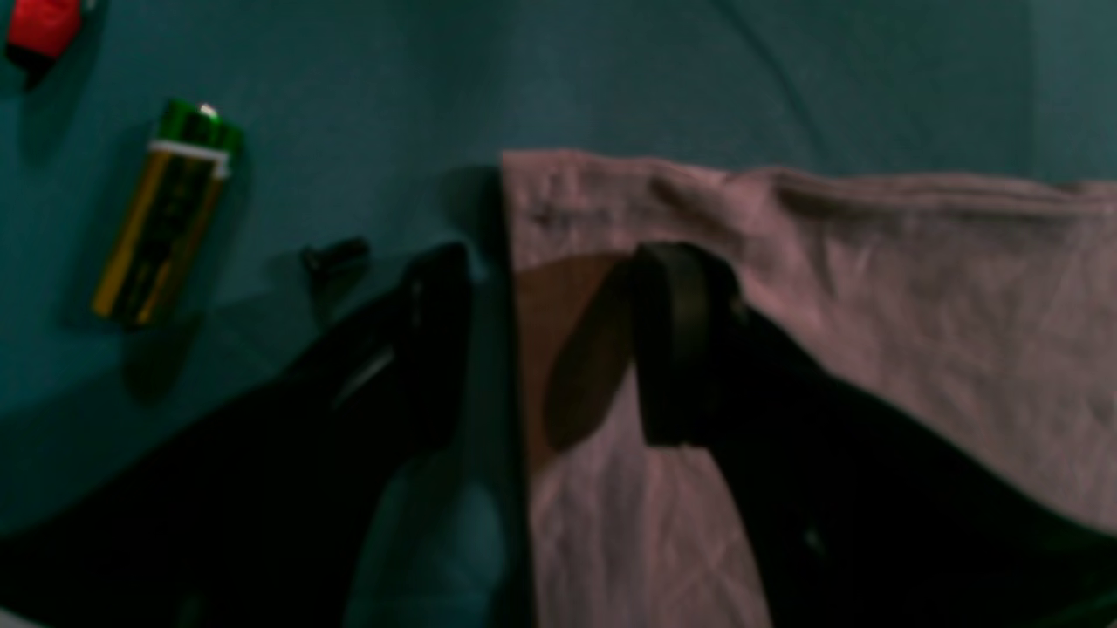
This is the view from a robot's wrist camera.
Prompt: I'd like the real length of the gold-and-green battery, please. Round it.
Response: About 5 cm

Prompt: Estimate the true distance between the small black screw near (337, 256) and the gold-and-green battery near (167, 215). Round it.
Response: About 4 cm

